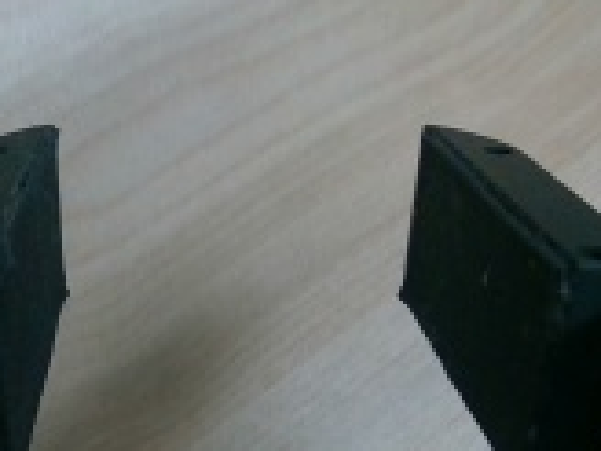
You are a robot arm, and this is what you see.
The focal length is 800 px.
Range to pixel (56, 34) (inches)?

Estimated at 5.7 in.

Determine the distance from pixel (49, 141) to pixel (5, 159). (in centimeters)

It's about 1.1 cm.

